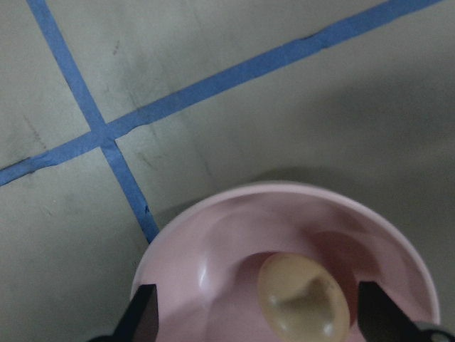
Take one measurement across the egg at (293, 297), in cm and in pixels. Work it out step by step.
True size ~ 4.5 cm
Opposite edges: (258, 297), (345, 297)
Size in the image = 345 - 258 = 87 px
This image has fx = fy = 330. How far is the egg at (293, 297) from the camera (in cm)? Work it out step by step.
Distance from the camera = focal length * true size / size in the image = 330 * 4.5 / 87 = 17.1 cm
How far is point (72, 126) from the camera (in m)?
0.20
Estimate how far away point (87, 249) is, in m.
0.21
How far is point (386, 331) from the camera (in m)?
0.12
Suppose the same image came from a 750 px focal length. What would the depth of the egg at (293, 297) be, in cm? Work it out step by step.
Distance from the camera = focal length * true size / size in the image = 750 * 4.5 / 87 = 38.8 cm
